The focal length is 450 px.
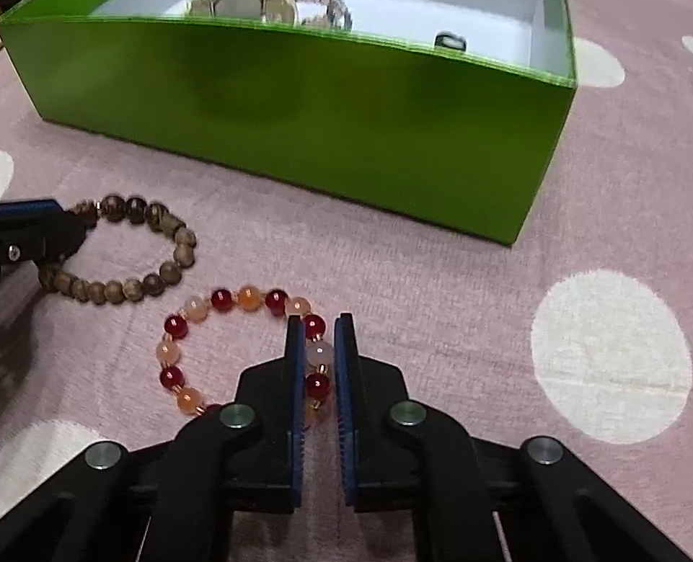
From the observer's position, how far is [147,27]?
5.07 inches

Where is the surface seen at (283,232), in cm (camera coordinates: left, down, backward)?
(2.4, -1.9, -16.8)

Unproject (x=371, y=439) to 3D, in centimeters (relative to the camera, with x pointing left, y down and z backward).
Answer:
(-0.5, 2.9, -7.8)

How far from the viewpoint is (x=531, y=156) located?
0.405 feet

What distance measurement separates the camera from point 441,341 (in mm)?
145

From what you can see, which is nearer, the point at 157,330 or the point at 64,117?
the point at 157,330

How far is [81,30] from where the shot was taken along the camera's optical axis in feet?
0.456

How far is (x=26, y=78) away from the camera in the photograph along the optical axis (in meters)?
0.182

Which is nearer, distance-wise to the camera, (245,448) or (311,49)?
(245,448)

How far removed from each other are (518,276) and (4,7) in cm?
58.0

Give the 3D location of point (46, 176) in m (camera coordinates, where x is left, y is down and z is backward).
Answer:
(0.156, -0.049, -0.188)

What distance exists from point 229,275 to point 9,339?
0.325 ft

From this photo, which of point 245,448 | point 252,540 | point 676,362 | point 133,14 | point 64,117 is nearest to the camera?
point 245,448

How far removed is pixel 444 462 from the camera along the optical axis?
68mm

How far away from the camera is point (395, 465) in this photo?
7.3cm

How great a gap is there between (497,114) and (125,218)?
0.152 metres

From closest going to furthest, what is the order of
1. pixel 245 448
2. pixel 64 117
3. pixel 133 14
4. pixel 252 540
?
pixel 245 448
pixel 252 540
pixel 64 117
pixel 133 14

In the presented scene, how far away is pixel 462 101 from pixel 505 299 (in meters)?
0.072

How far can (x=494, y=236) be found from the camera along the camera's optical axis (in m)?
0.161

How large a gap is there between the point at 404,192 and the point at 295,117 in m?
0.047

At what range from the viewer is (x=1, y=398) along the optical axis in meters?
0.129

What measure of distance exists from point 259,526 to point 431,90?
0.136 meters

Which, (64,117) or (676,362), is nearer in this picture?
(676,362)
